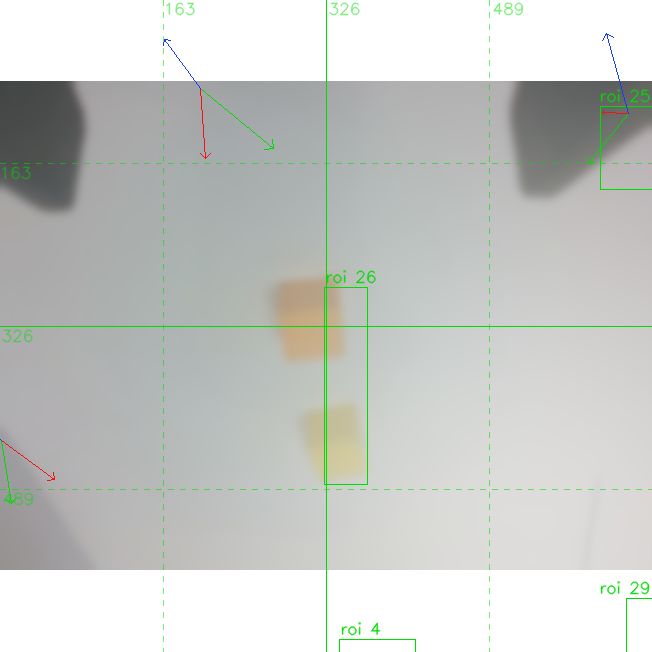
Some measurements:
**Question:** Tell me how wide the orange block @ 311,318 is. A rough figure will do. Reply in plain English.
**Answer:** I'd estimate 4 centimetres.

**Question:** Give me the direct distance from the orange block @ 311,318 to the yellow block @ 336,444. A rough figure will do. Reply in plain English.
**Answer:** Somewhere around 12 centimetres.

